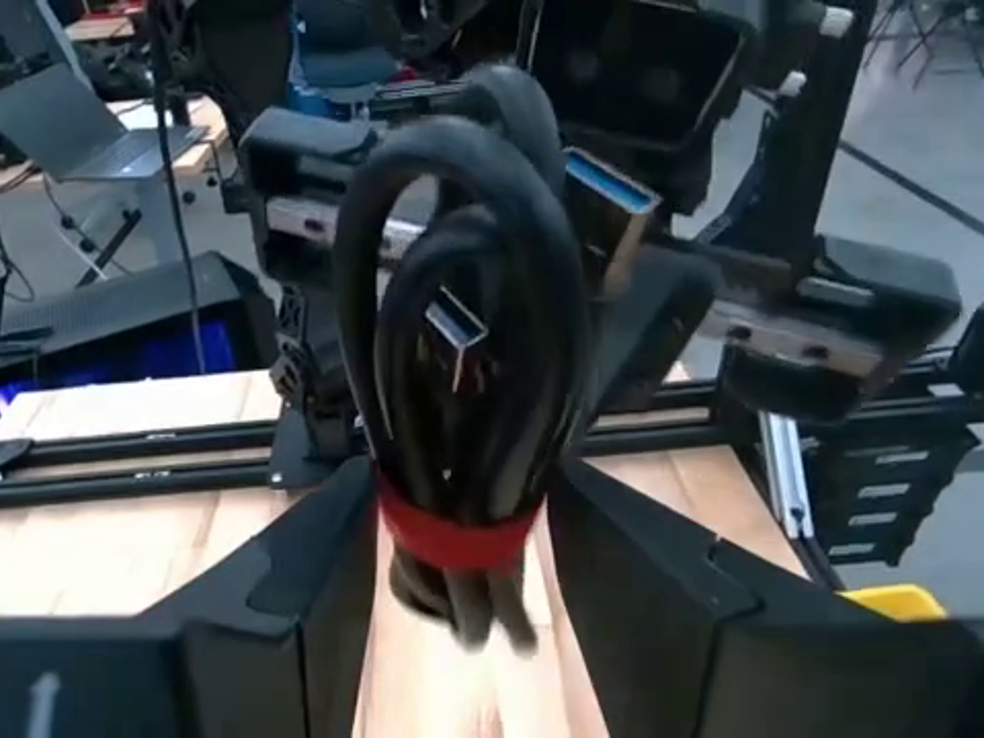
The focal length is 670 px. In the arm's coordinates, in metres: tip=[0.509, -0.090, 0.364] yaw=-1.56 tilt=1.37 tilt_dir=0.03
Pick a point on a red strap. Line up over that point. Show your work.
Red strap: at (454, 546)
Going straight down, the gripper lands at: (468, 490)
Error right in the picture ~ -0.003 m
Error up in the picture ~ -0.008 m
Picture right, in the arm's axes = (cos(yaw), sin(yaw)) = (cos(-1.56), sin(-1.56)) = (0.011, -1.000)
Picture up, in the arm's axes = (-sin(yaw), cos(yaw)) = (1.000, 0.011)
Move = error right * picture right + error up * picture up = -0.003 * (0.011, -1.000) + (-0.008) * (1.000, 0.011) = (-0.008, 0.003) m
Goal = tip + move = (0.509, -0.090) + (-0.008, 0.003) = (0.501, -0.087) m
Length of the move = sqrt((-0.008)**2 + 0.003**2) = 0.009 m
Already lined up (within 0.02 m)? 0.009 < 0.02, so yes
